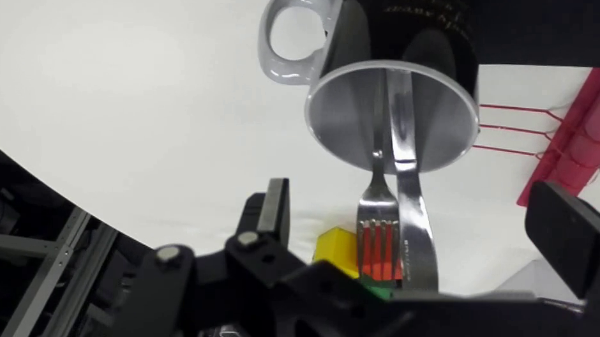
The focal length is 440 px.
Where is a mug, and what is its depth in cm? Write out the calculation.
Position in the image: (396, 22)
Edges: (261, 66), (475, 55)
Span in pixels = sqrt((475 - 261)**2 + (66 - 55)**2) = 214 px
Real span ~ 10.9 cm
Distance = focal length * real span / span in pixels = 440 * 10.9 / 214 = 22.4 cm
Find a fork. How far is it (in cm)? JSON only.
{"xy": [376, 213], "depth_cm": 24.8}
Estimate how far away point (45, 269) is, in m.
1.80
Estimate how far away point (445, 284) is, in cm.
65.8
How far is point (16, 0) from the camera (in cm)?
33.9
